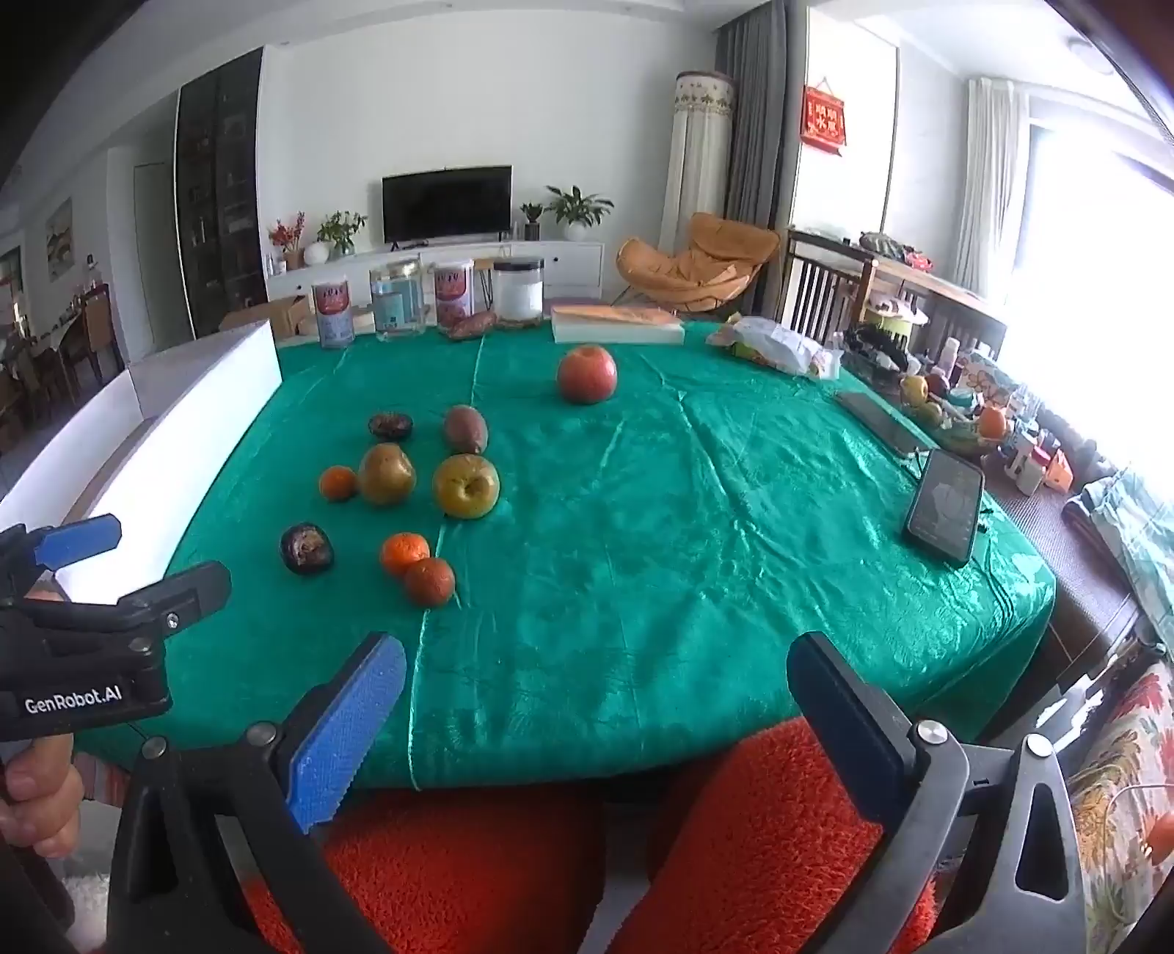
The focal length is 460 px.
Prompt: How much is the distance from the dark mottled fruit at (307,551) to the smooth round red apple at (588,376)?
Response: 33.2 cm.

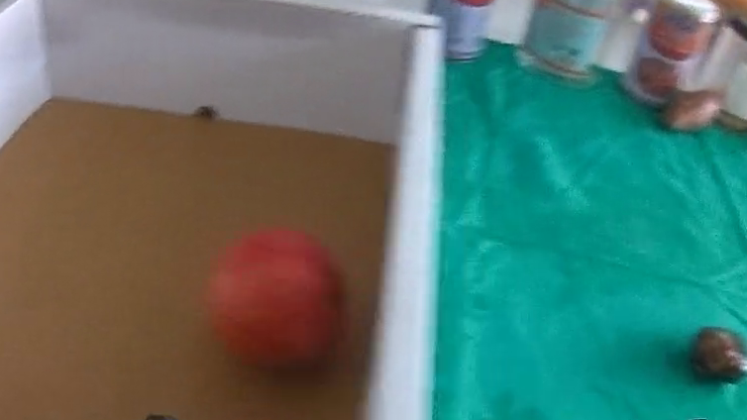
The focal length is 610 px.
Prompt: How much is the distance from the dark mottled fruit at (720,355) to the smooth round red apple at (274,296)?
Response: 25.4 cm.

